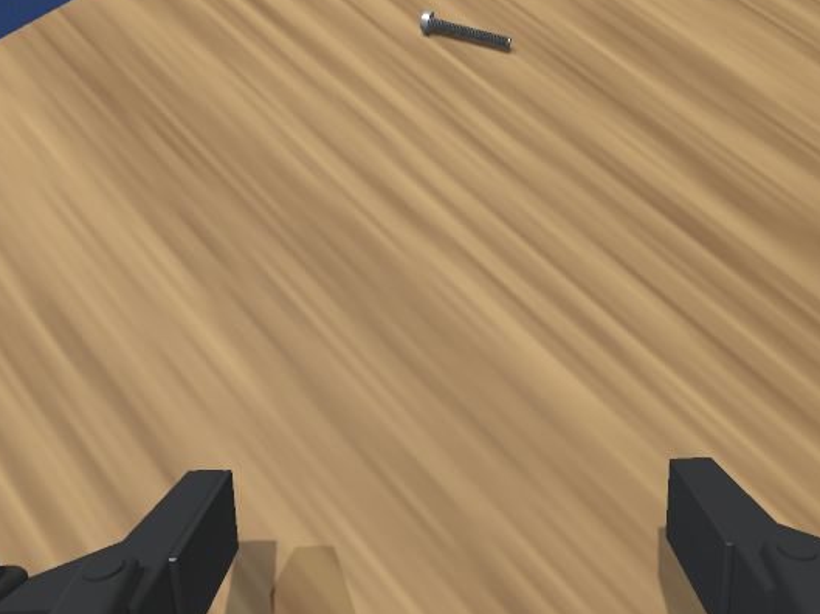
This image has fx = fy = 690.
- fingers to the bolt how far
Give it in centimetres. Tell me briefly.
- Estimated at 13.3 centimeters.
- Figure out whether the surface at (377, 400) lies left or right of the hand. Tell me briefly.
- Left, no doubt.
- How big is the sideways gap from the hand to the surface at (757, 337), and which way? Give it in centimetres. Tell me briefly.
- About 6.9 centimeters right.
- Going 8.2 centimeters along the direction the fingers point: short of the surface at (377, 400) still?
- No.
